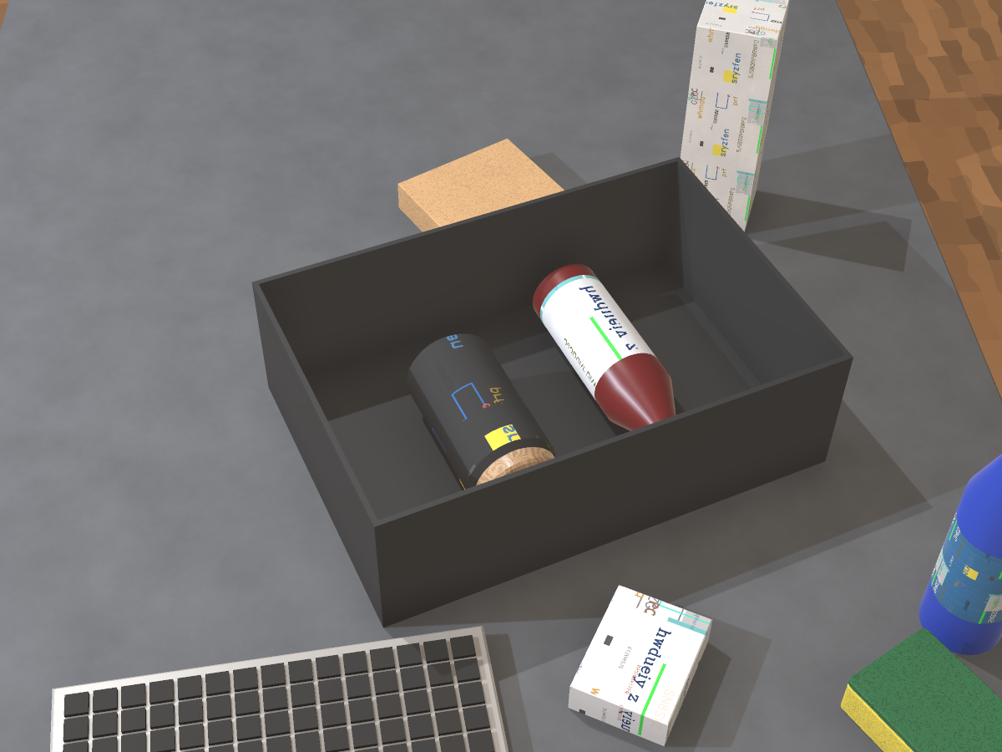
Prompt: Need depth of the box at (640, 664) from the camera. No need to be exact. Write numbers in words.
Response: Thirty-nine inches.

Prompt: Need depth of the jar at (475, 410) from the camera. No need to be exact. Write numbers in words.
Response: Forty-three inches.

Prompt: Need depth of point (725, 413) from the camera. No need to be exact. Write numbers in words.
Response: Forty-one inches.

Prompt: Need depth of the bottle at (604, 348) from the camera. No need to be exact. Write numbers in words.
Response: Forty-five inches.

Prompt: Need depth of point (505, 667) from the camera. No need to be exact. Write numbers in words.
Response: Forty inches.

